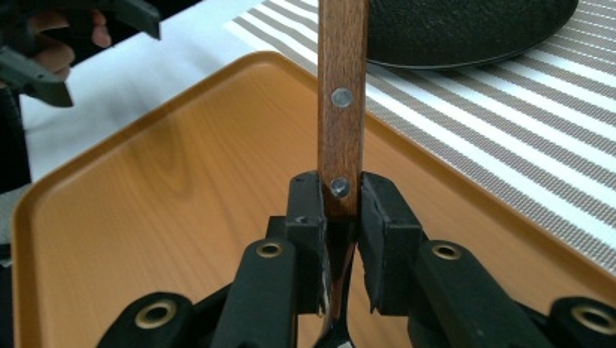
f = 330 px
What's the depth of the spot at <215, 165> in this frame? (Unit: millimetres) around 260 mm
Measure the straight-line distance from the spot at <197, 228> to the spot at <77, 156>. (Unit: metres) around 0.156 m
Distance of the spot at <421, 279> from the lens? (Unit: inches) around 2.5 in
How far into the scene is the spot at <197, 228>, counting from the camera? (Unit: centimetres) around 22.7 cm
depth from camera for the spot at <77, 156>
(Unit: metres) around 0.292 m
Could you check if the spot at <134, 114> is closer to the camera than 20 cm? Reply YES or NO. NO
